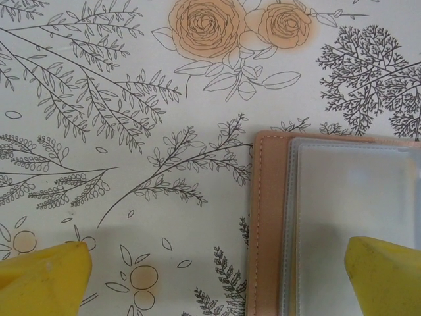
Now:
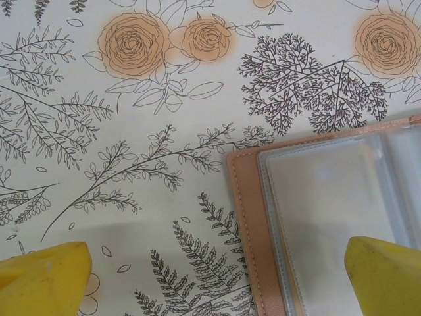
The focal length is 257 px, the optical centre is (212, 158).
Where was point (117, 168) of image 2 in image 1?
[183, 155]
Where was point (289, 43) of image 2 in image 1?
[373, 36]
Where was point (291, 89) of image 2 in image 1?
[373, 87]
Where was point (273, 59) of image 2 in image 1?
[355, 52]
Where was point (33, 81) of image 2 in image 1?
[98, 55]
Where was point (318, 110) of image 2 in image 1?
[400, 111]
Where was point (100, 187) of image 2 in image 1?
[164, 175]
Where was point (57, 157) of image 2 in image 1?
[119, 139]
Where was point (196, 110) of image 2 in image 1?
[270, 101]
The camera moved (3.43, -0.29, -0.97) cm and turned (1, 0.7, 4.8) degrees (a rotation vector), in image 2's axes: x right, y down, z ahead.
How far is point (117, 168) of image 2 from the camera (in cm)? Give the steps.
Same point in image 1: (183, 155)
Lens distortion: small
Without the rotation = (183, 155) rotated by (-1, -0.7, -4.8) degrees = (180, 162)
Shift in x = 180 - 117 = 63 px
Pixels from centre = 180 - 212 = -32 px
Depth = (focal length * move right - pixels from centre * move ahead) / shift = (257 * 3.43 - (-32) * (-0.97)) / 63 = (881.51 - 31.04) / 63 = 850.47 / 63 = 13.5 cm
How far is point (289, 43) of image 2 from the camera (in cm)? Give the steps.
Same point in image 1: (373, 36)
Lens distortion: small
Without the rotation = (373, 36) rotated by (-1, -0.7, -4.8) degrees = (357, 30)
Shift in x = 357 - 289 = 68 px
Pixels from centre = 357 - 212 = 145 px
Depth = (focal length * move right - pixels from centre * move ahead) / shift = (257 * 3.43 - 145 * (-0.97)) / 68 = (881.51 - (-140.65)) / 68 = 1022.16 / 68 = 15.0 cm
